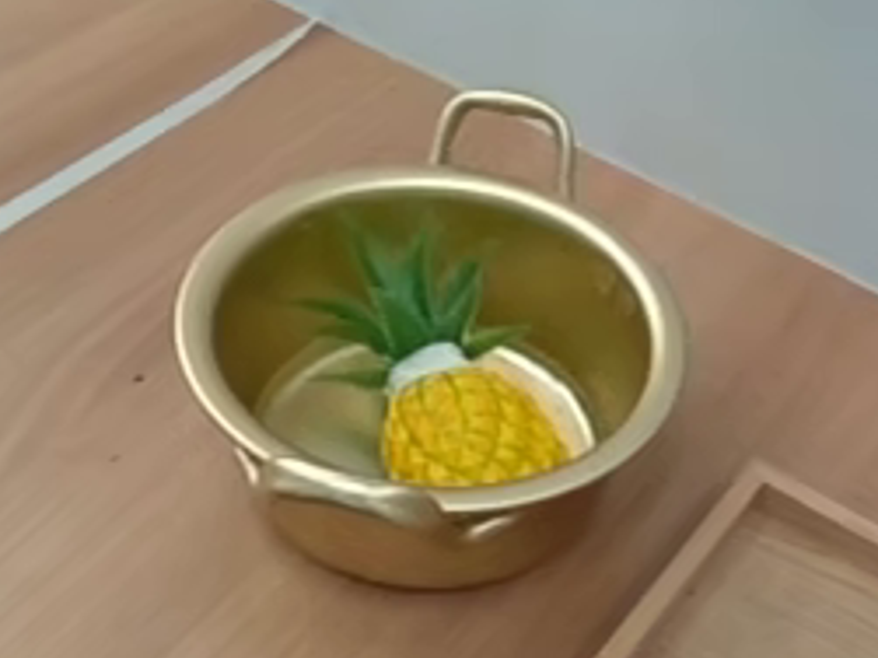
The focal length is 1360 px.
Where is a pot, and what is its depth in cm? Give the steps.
Position in the image: (603, 351)
Endpoints: (332, 175), (554, 552)
Apparent span = sqrt((554 - 332)^2 + (552 - 175)^2) = 438 px
Physical span: about 15.9 cm
Distance = focal length * physical span / apparent span = 1360 * 15.9 / 438 = 49.4 cm
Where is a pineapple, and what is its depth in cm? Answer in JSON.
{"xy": [463, 428], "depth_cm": 43.8}
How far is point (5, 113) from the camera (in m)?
0.598
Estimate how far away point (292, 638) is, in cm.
43.9
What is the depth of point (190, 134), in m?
0.609
